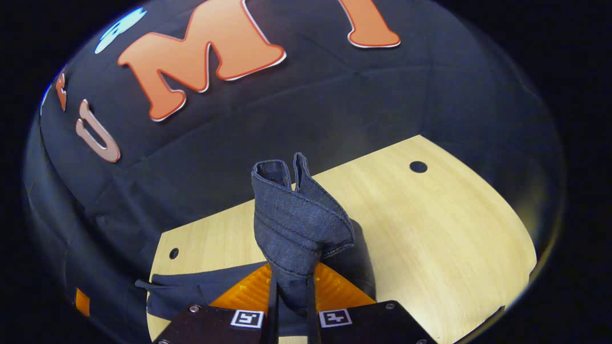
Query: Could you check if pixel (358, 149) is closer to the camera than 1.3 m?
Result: yes
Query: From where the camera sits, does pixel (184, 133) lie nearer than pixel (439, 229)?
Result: no
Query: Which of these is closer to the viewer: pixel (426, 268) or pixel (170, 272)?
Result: pixel (426, 268)
